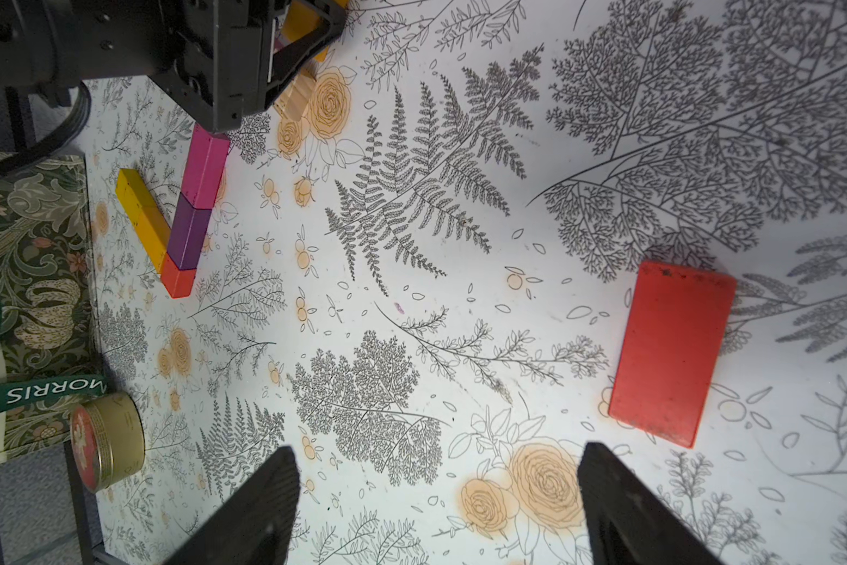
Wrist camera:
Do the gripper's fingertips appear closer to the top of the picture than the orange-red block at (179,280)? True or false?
False
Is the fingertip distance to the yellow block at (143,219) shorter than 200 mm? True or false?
False
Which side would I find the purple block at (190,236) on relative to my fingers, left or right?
Left
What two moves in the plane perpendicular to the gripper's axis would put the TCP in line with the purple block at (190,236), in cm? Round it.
22 cm to the left, then 4 cm down
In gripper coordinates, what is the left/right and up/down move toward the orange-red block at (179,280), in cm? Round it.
24 cm to the left, then 8 cm down
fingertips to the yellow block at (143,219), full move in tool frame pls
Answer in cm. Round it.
29 cm to the left, then 4 cm down, then 27 cm forward
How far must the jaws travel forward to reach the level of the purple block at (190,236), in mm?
~226 mm
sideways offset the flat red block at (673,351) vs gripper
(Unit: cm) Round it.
9 cm to the right
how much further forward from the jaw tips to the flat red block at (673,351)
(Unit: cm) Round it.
~4 cm
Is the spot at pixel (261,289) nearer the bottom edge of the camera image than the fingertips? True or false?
False
